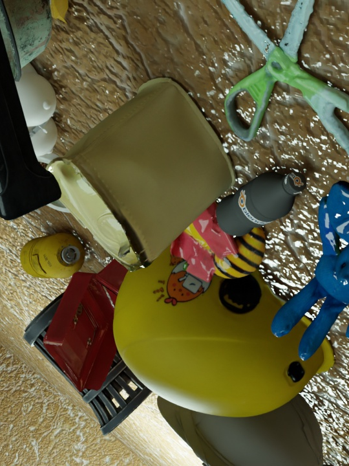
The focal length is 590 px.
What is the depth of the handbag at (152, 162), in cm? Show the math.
Edges: (82, 227), (207, 120)
Actual size ≈ 13.0 cm
Size in pixels = √((207 − 82)² + (227 − 120)²) = 165 px
Distance = focal length × actual size / size in pixels = 590 × 13.0 / 165 = 46.5 cm
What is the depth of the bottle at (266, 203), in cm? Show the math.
Edges: (217, 220), (305, 180)
Actual size ≈ 7.5 cm
Size in pixels = √((305 − 217)² + (220 − 180)²) = 97 px
Distance = focal length × actual size / size in pixels = 590 × 7.5 / 97 = 45.6 cm
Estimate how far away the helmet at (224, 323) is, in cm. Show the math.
Edges: (114, 341), (330, 343)
Actual size ≈ 22.9 cm
Size in pixels = √((330 − 114)² + (343 − 341)²) = 216 px
Distance = focal length × actual size / size in pixels = 590 × 22.9 / 216 = 62.6 cm
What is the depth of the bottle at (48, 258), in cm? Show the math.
Edges: (20, 255), (84, 255)
Actual size ≈ 10.2 cm
Size in pixels = 84 − 20 = 64 px
Distance = focal length × actual size / size in pixels = 590 × 10.2 / 64 = 94.0 cm
